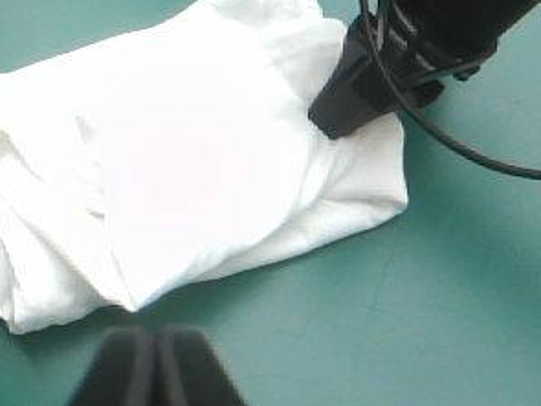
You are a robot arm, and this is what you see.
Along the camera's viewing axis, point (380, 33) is 43.6 cm out.
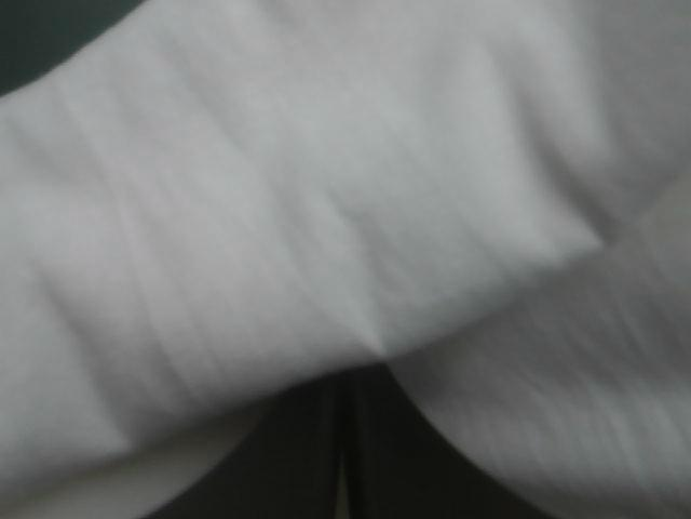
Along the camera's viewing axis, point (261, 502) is 6.1 cm out.
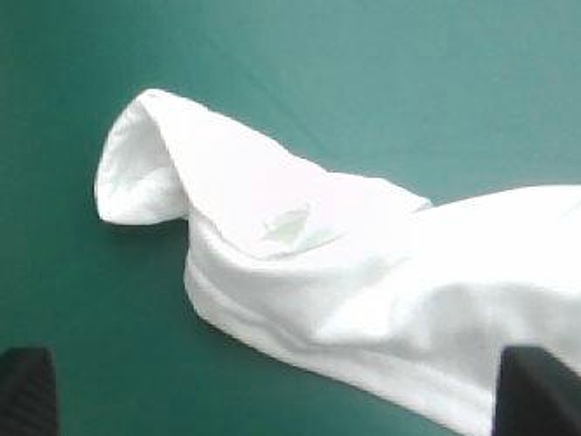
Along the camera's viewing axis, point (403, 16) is 35.9 cm out.
